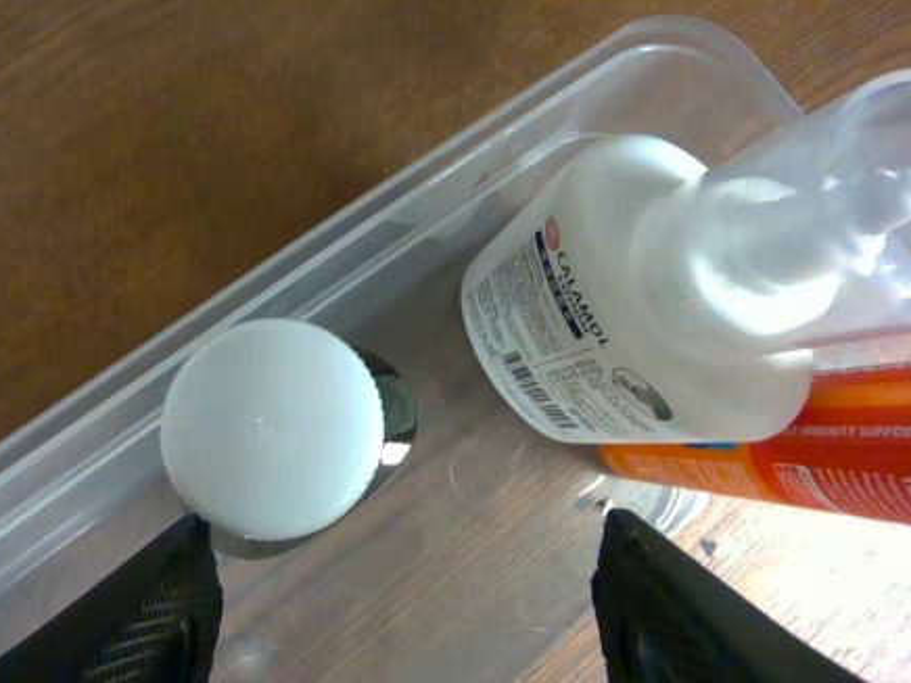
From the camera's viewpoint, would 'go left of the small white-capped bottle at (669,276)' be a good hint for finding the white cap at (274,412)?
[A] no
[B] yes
B
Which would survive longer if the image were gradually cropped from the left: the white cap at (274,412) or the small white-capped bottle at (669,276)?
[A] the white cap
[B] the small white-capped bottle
B
